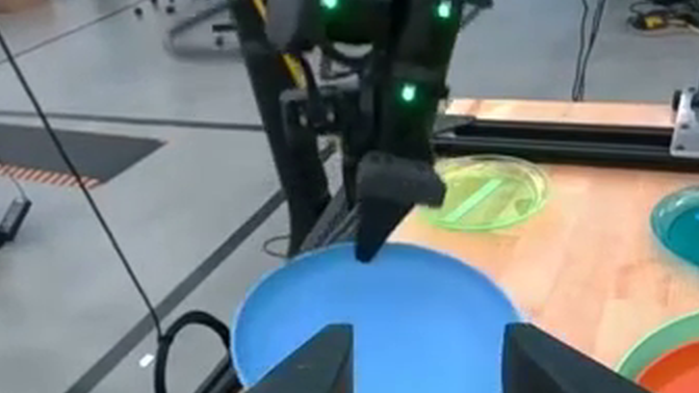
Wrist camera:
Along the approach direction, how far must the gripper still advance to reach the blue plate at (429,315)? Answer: ~376 mm
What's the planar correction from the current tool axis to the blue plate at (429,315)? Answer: 36 mm right, 171 mm down
